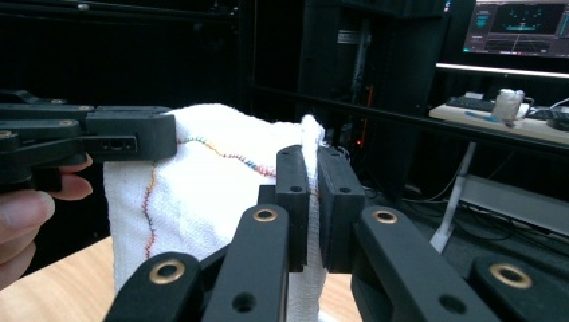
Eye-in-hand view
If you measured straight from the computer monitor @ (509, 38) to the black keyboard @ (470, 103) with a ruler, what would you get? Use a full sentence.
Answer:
The computer monitor @ (509, 38) and the black keyboard @ (470, 103) are 32.7 centimetres apart.
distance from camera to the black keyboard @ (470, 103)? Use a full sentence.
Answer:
The z-distance from the camera to the black keyboard @ (470, 103) is 120.5 centimetres.
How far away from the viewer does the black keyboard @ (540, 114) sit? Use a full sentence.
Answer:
Along the camera's viewing axis, the black keyboard @ (540, 114) is 108.9 centimetres out.
